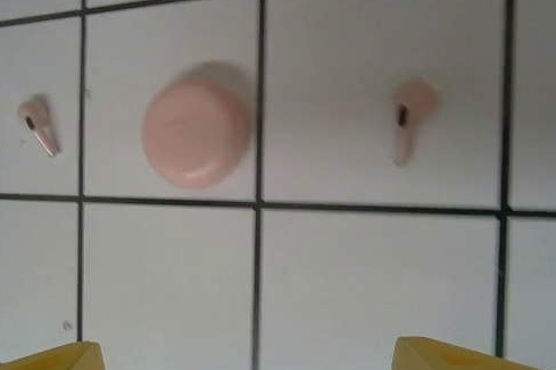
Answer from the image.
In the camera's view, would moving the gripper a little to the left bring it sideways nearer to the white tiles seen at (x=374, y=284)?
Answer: no
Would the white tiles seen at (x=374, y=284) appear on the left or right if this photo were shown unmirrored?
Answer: right
